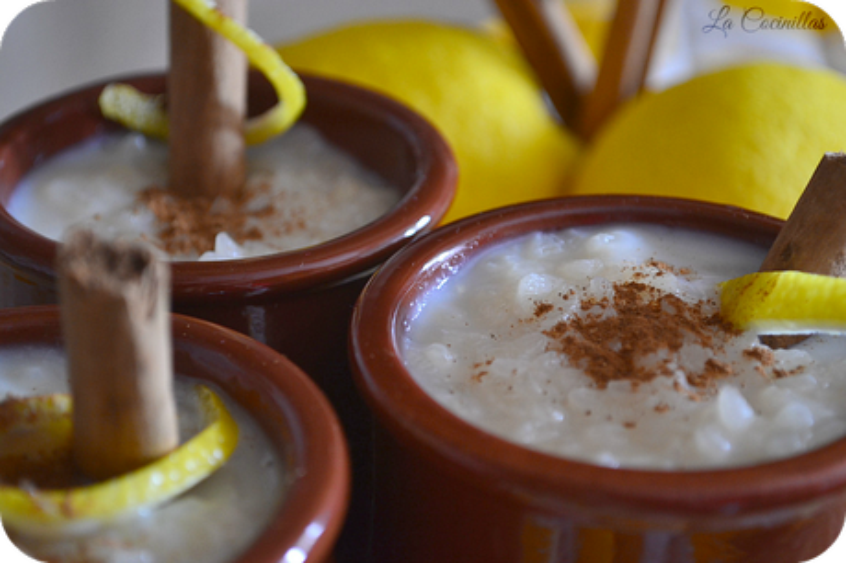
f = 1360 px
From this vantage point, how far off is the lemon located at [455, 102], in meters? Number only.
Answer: 0.324
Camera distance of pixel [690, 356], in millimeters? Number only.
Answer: 232
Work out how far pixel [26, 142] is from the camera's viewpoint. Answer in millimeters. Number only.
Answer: 288
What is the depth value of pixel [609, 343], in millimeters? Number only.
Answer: 236
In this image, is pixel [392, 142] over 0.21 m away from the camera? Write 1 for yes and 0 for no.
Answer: 1
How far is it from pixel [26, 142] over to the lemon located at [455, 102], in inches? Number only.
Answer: 3.9
